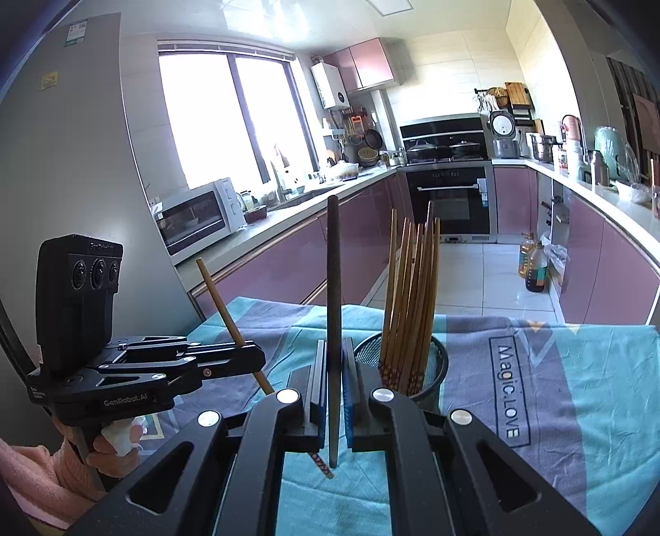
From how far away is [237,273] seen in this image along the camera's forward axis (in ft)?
2.60

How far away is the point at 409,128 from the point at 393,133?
0.691ft

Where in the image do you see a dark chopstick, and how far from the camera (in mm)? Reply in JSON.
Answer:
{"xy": [333, 313], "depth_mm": 110}

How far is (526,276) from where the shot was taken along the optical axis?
1.34 m

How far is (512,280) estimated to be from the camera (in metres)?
1.45

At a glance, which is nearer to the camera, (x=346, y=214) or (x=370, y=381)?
(x=370, y=381)

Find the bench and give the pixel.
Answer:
[578, 392]

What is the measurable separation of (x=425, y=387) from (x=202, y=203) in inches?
37.34

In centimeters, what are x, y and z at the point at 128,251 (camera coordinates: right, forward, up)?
(-44.9, 42.5, 7.4)

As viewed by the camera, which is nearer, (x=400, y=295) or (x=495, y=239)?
(x=400, y=295)

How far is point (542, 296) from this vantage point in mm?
1203

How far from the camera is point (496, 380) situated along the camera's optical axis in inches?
9.13

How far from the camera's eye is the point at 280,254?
0.96 m

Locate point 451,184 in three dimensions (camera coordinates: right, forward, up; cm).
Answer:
(105.2, 190.9, 88.4)

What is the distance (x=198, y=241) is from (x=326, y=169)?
5.332 ft

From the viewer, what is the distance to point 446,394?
0.24 metres

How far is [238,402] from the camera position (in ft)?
1.02

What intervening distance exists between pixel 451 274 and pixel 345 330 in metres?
1.62

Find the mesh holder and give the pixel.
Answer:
[437, 355]

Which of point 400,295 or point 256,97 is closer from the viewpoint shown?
point 400,295
